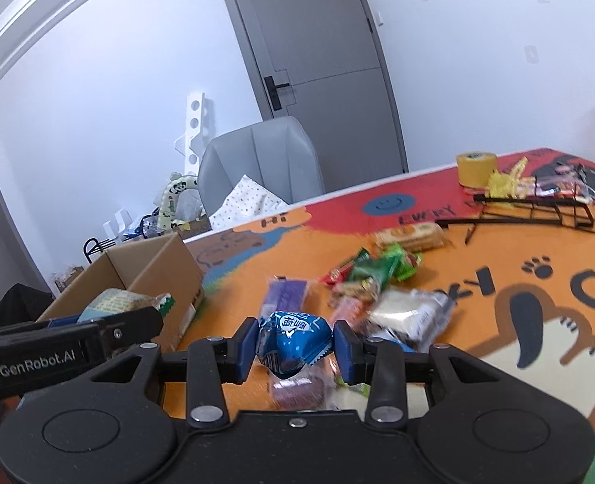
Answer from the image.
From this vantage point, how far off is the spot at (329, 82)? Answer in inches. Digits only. 70.7
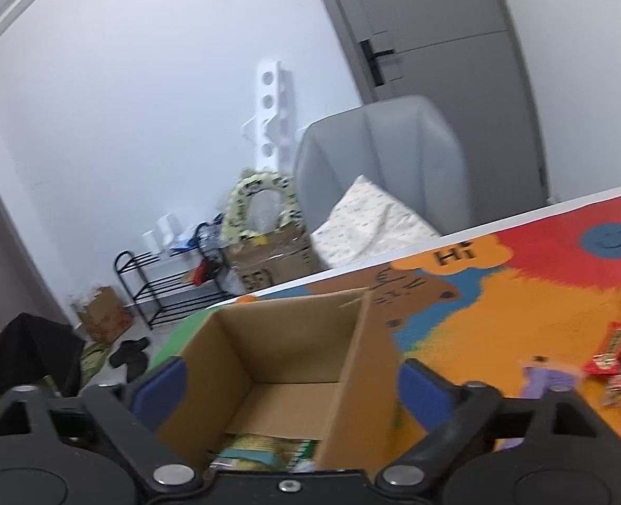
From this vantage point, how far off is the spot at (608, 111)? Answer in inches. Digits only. 40.0
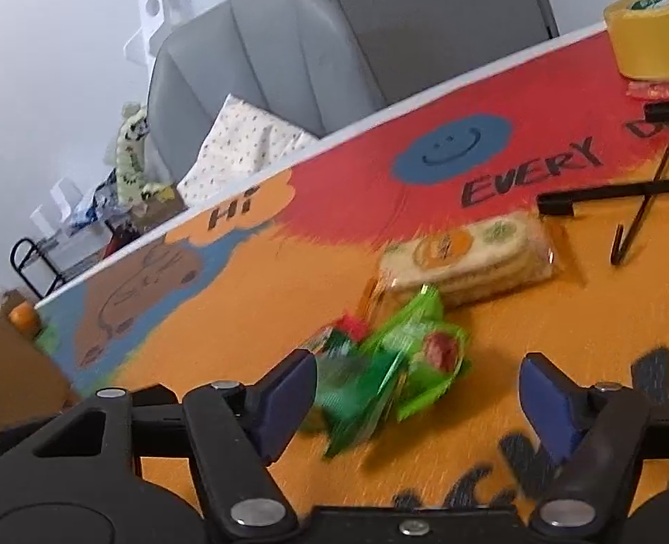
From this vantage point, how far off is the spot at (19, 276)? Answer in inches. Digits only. 93.6
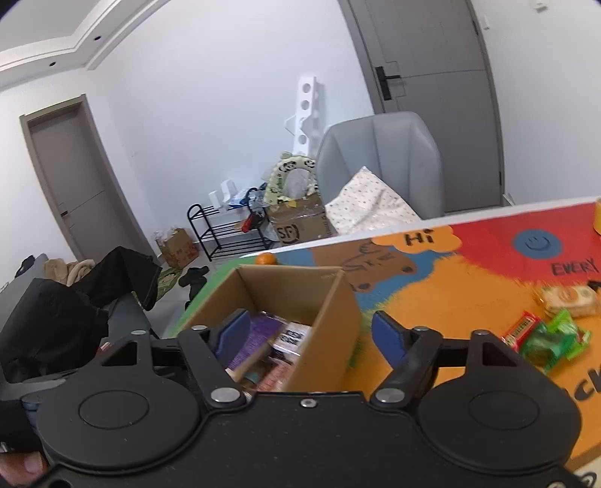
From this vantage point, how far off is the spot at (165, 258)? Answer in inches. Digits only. 98.5
